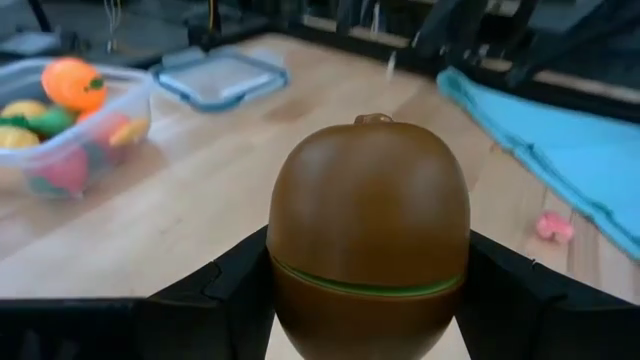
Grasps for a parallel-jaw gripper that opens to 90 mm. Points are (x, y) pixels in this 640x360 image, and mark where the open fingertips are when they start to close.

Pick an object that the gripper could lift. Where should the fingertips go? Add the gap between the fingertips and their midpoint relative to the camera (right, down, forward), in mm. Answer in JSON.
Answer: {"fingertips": [[525, 217], [580, 248]], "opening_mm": 50, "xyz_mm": [213, 46, 299]}

